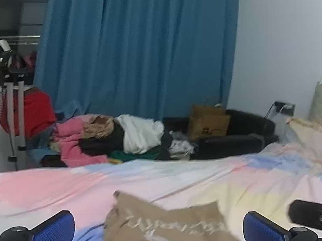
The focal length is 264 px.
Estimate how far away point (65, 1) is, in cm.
150.9
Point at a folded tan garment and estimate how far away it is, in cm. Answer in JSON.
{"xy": [171, 231], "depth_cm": 55.2}
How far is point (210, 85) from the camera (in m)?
2.186
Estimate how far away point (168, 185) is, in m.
0.840
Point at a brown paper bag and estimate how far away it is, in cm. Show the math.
Location: (208, 124)
Edge pixels: (188, 122), (229, 122)
Apparent span = 229 - 188 = 41 px
Real span ≈ 31.6 cm
Depth = focal length × real span / apparent span = 264 × 31.6 / 41 = 203.5 cm
